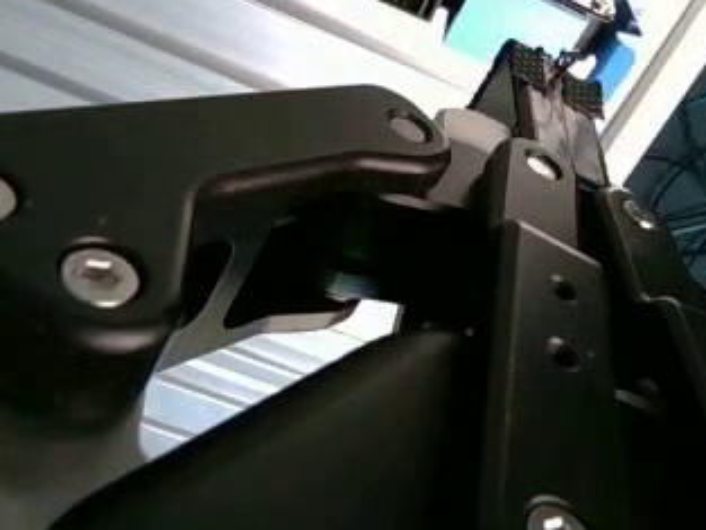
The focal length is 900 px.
Which would the camera see as farther away: pixel (x=483, y=5) or pixel (x=50, y=287)?
pixel (x=483, y=5)
camera to pixel (x=359, y=483) distance pls
(Unit: cm)
roughly 7.3 cm
What's the depth to pixel (x=204, y=526)? (Unit: cm)
roughly 6.5 cm
What distance is pixel (x=156, y=59) from the camera at? (Unit: cm)
roughly 38.7 cm
How far into the scene is pixel (x=479, y=188), counting from the camera? (Unit: cm)
roughly 11.6 cm
